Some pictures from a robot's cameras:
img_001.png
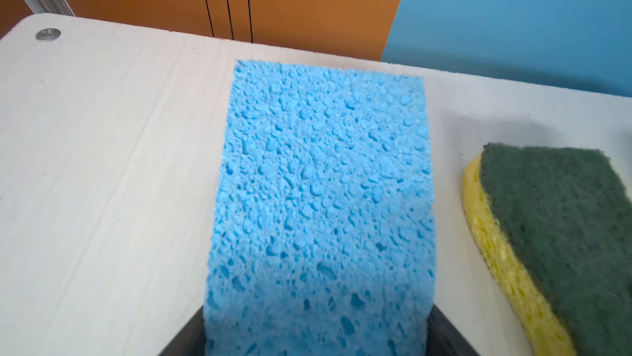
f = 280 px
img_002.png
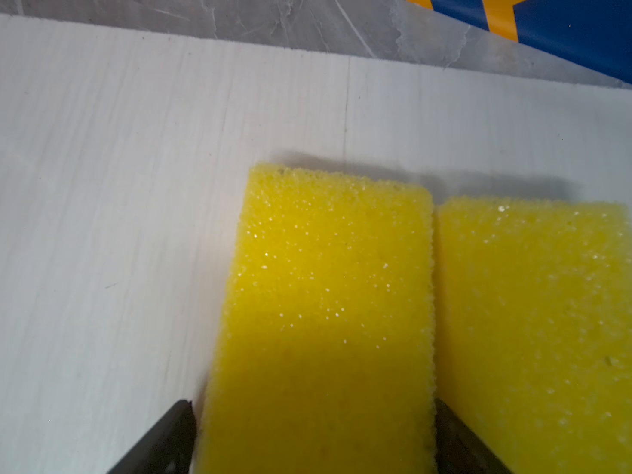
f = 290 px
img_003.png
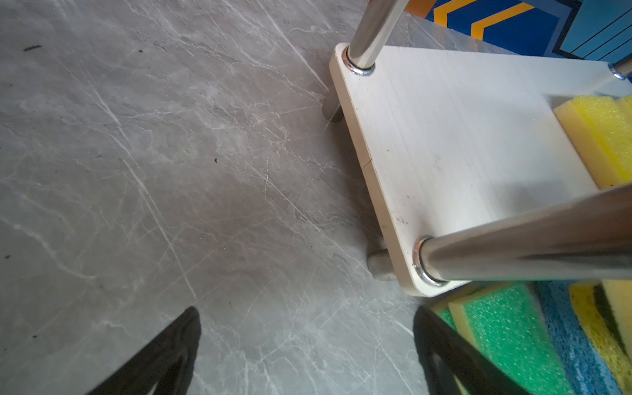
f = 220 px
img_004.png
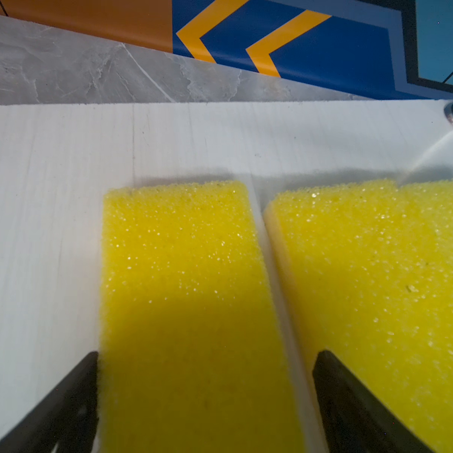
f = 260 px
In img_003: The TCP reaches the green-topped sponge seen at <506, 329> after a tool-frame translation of 15.4 cm right, 7.5 cm down and 4.5 cm forward.
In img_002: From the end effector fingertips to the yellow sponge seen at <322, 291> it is 3.9 cm.
